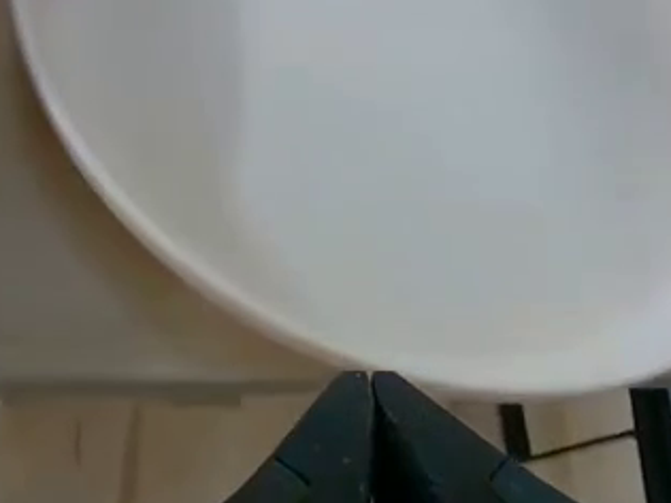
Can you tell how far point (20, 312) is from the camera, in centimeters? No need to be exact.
The depth is 12 cm.
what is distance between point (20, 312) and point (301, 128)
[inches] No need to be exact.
It's about 3 in.
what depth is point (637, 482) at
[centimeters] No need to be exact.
Around 29 cm.
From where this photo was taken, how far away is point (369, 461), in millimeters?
About 76 mm.
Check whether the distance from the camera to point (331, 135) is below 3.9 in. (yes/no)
no
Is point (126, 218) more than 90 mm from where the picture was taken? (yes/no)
yes
